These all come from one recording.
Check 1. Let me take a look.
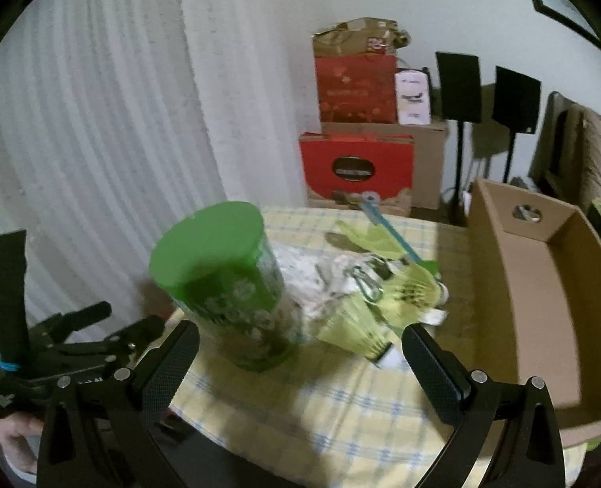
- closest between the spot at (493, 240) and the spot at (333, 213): the spot at (493, 240)
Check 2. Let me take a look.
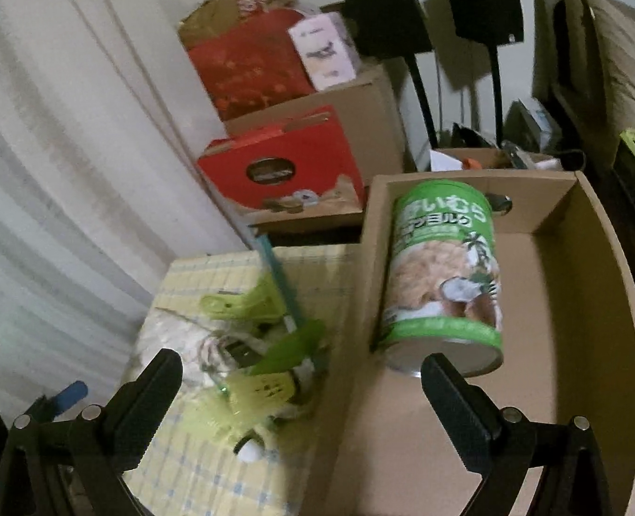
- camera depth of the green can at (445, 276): 18.0 centimetres
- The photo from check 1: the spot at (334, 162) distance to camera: 63.2 centimetres
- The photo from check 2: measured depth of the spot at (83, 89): 29.2 centimetres
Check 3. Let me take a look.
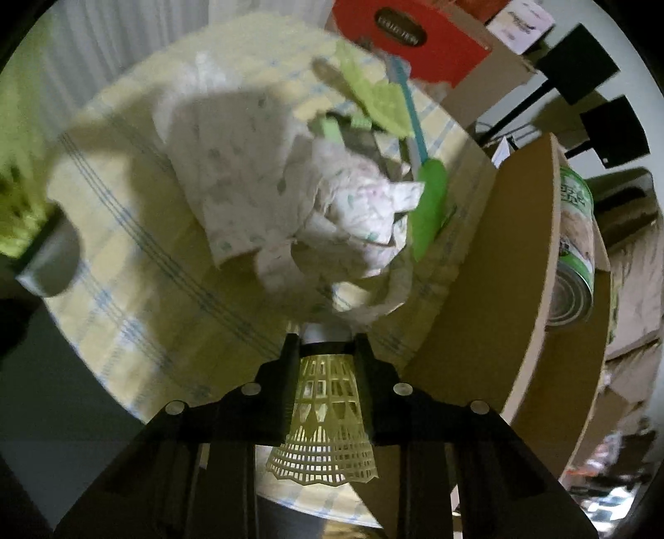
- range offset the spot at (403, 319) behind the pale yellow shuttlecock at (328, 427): 6.3 centimetres
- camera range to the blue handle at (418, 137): 18.6 centimetres
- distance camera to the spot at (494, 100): 35.8 centimetres
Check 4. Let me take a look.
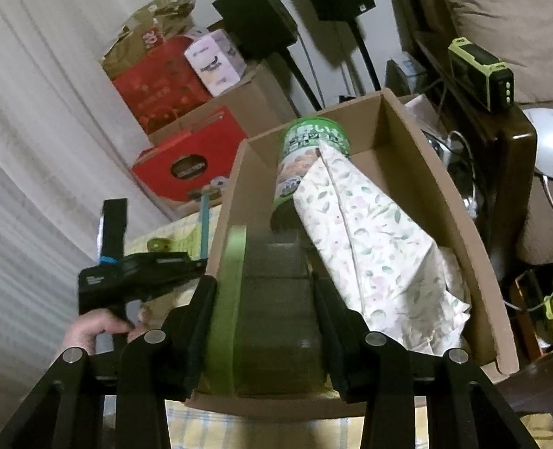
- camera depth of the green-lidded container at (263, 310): 10.1 centimetres
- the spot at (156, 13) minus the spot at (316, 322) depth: 45.5 centimetres
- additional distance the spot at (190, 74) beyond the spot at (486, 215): 22.5 centimetres
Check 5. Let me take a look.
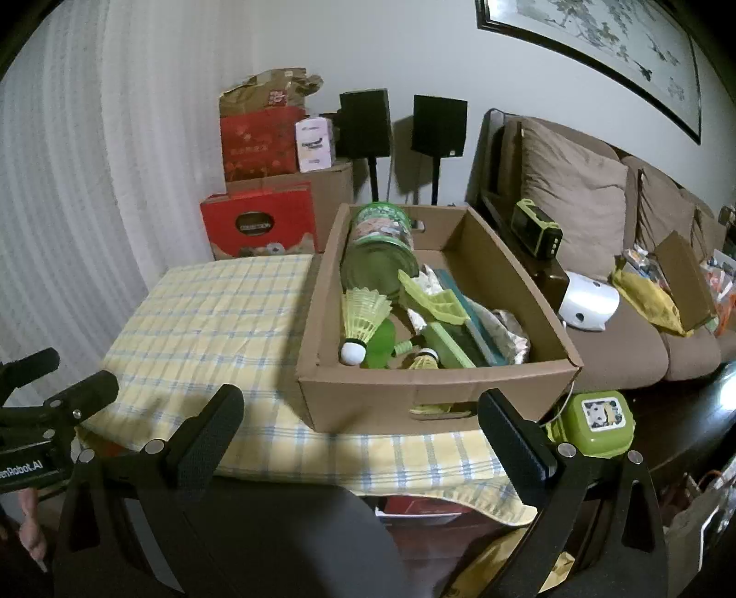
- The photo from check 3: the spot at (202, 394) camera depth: 11.8 centimetres
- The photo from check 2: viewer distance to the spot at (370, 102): 51.2 centimetres
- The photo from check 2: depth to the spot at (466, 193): 22.0 centimetres
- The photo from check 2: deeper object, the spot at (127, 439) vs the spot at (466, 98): the spot at (466, 98)
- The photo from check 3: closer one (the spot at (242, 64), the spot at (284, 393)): the spot at (284, 393)
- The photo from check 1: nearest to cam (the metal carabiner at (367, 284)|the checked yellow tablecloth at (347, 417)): the checked yellow tablecloth
